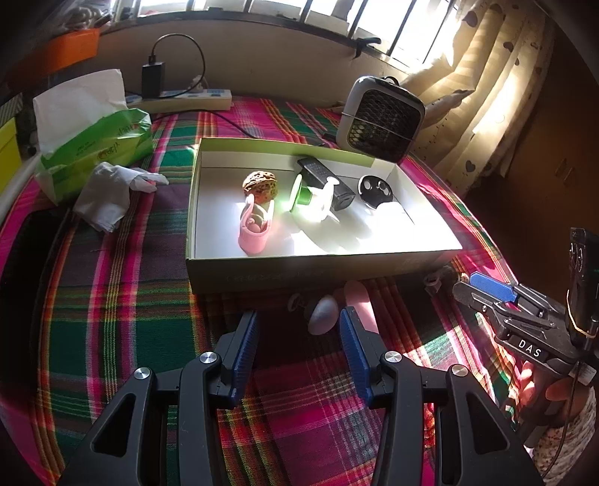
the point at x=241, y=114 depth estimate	339 mm
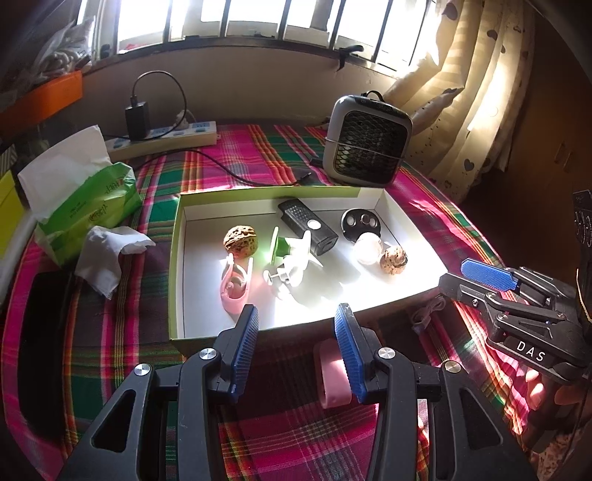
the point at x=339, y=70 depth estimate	456 mm
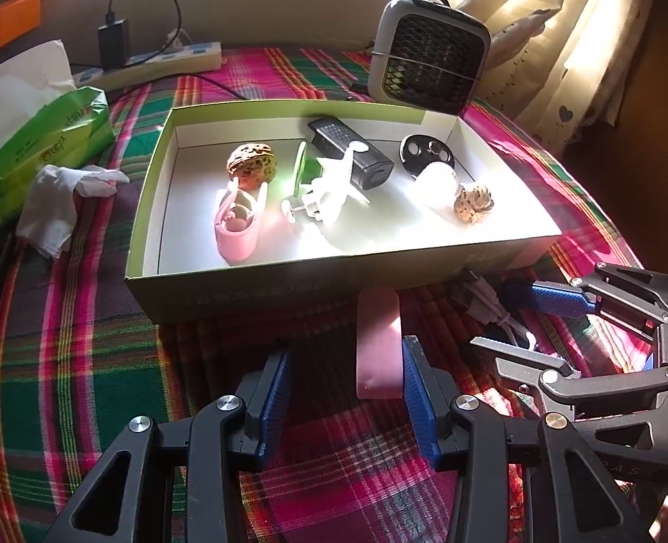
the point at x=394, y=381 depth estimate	108 mm
